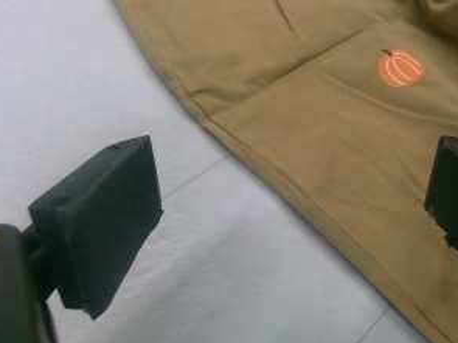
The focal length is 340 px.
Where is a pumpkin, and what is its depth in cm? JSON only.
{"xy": [401, 70], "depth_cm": 17.6}
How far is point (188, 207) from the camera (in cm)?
13.9
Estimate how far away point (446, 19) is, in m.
0.18
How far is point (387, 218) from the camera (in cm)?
14.4
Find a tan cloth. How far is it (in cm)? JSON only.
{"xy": [331, 109], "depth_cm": 16.5}
